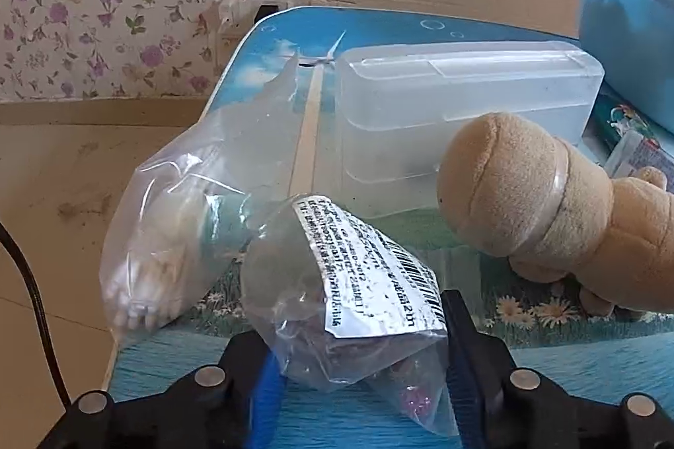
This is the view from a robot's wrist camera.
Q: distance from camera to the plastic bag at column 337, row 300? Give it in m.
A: I'd estimate 0.082 meters.
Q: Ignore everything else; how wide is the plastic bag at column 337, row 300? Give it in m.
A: Around 0.052 meters, I'd say.
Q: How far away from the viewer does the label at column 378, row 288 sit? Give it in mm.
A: Its depth is about 88 millimeters.
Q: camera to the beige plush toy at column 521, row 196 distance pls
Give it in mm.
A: Close to 107 millimeters.
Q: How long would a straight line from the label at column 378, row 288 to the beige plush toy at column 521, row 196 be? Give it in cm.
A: The distance is about 4.9 centimeters.
